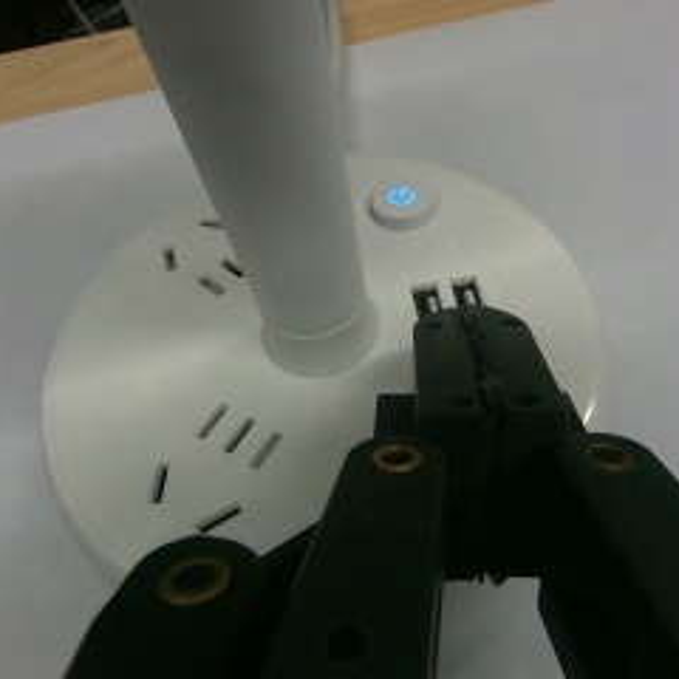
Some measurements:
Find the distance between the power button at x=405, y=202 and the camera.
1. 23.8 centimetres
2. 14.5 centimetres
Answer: 2.
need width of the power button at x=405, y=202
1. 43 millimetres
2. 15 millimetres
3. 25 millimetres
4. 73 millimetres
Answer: 2.
